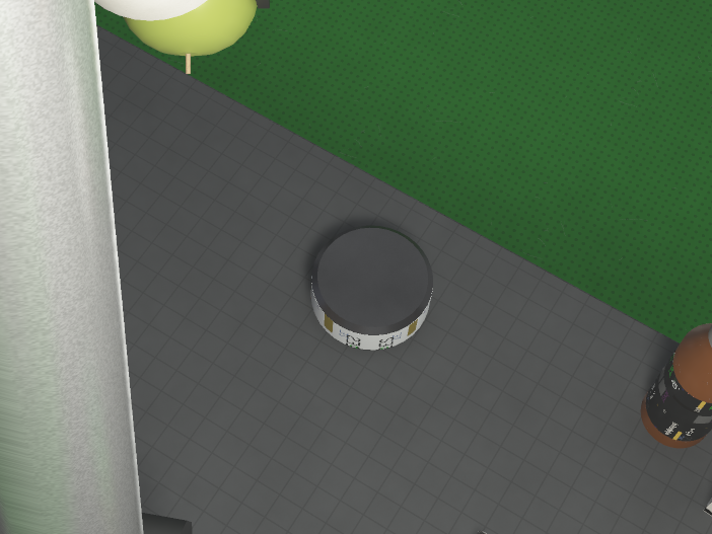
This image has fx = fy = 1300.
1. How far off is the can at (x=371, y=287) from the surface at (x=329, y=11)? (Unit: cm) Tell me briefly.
Looks like 128.6 centimetres.
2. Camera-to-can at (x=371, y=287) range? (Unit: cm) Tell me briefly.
I'd estimate 89.7 centimetres.
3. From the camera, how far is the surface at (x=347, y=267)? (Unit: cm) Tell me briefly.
Roughly 90.4 centimetres from the viewpoint.
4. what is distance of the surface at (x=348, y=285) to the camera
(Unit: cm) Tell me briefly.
Estimated at 89.7 centimetres.
